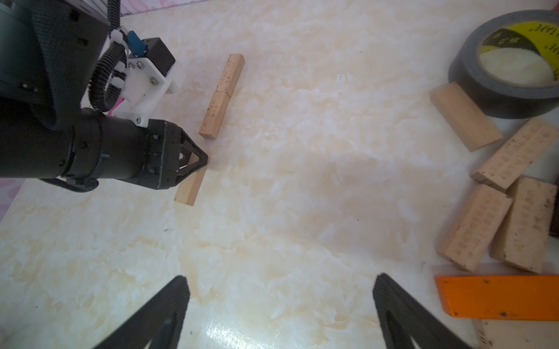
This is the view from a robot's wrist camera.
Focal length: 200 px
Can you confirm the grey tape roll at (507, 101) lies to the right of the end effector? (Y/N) Y.
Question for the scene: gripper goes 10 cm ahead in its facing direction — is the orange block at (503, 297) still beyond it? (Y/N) N.
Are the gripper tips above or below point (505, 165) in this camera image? Below.
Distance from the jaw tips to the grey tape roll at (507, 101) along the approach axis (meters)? 0.145
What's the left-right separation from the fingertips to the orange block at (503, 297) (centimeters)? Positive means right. 18.6
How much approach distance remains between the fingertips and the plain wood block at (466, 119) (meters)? 0.152
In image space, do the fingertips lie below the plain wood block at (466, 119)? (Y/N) Y.
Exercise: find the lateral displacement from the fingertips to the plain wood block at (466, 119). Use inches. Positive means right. 8.0
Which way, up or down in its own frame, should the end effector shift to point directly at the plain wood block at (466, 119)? up
